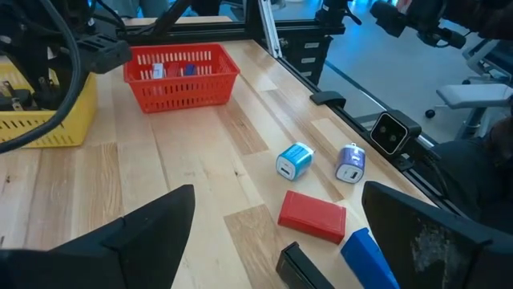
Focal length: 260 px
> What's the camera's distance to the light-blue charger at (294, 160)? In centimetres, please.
28.7 cm
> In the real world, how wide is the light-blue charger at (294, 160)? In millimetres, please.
45 mm
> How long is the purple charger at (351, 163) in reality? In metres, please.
0.045 m
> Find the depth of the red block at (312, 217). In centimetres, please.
24.8 cm
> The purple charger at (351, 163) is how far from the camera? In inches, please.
11.5 in
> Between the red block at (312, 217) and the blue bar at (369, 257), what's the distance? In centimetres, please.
5.9 cm
